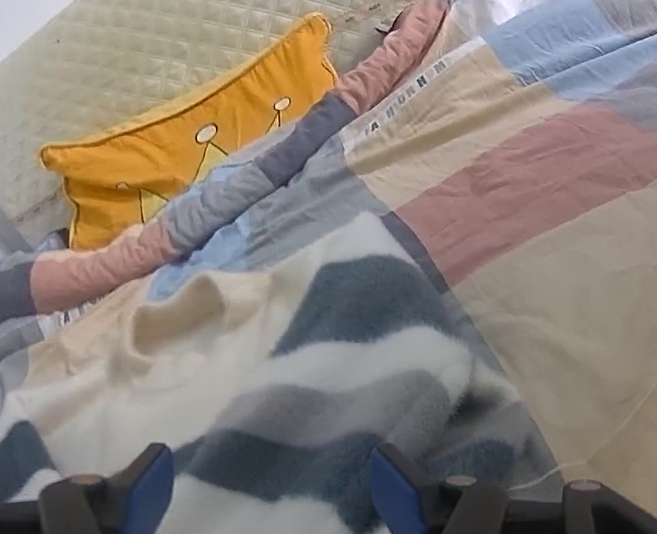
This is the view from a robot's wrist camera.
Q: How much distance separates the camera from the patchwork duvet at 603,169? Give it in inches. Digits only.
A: 17.3
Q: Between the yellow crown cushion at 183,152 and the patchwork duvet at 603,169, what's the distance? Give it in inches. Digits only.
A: 32.1
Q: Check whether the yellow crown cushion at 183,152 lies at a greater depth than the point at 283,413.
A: yes
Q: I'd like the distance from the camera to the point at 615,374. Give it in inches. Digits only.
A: 10.4
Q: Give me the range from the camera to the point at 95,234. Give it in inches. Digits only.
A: 42.2
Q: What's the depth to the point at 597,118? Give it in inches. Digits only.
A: 20.4
